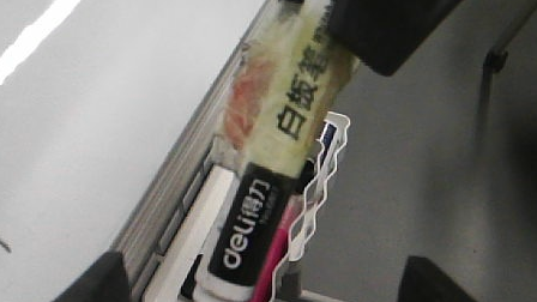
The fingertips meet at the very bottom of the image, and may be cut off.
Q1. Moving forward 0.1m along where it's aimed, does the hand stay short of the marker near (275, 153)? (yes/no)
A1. No.

